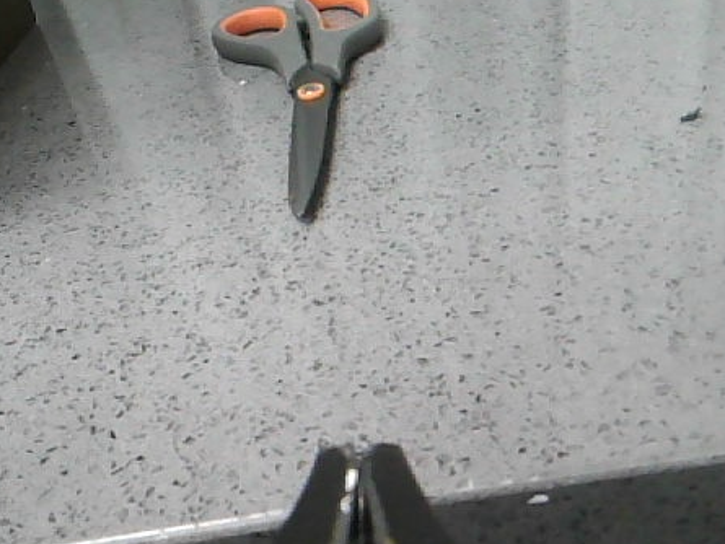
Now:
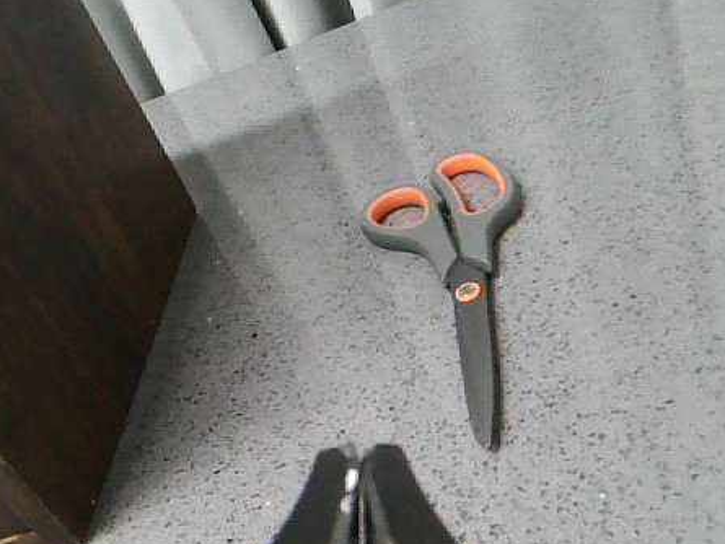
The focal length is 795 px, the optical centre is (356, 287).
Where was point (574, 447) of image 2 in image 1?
[391, 222]
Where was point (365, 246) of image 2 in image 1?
[214, 59]
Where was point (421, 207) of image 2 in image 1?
[279, 27]
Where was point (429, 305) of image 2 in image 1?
[269, 108]
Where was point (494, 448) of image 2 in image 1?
[308, 221]
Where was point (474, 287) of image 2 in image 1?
[319, 87]
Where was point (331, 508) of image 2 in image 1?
on the gripper
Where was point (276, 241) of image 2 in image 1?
[117, 50]
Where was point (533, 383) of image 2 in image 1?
[362, 172]
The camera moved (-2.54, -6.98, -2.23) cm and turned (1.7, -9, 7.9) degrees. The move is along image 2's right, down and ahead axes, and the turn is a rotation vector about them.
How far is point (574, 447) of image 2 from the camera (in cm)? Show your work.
Match in image 1: (391, 222)
Lens distortion: small
Without the rotation = (391, 222) rotated by (-1.7, 9, -7.9) degrees = (510, 232)
Parallax in y = 232 - 447 = -215 px
Pixels from centre = 232 - 287 = -55 px
Depth = (focal length * move down - pixels from centre * move ahead) / parallax = (795 * (-6.98) - (-55) * (-2.23)) / (-215) = (-5549.1 - 122.65) / (-215) = -5671.75 / (-215) = 26.4 cm
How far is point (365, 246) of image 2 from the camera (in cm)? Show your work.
Match in image 1: (214, 59)
Lens distortion: small
Without the rotation = (214, 59) rotated by (-1.7, 9, -7.9) degrees = (313, 101)
Parallax in y = 101 - 246 = -145 px
Pixels from centre = 101 - 287 = -186 px
Depth = (focal length * move down - pixels from centre * move ahead) / parallax = (795 * (-6.98) - (-186) * (-2.23)) / (-145) = (-5549.1 - 414.78) / (-145) = -5963.88 / (-145) = 41.1 cm
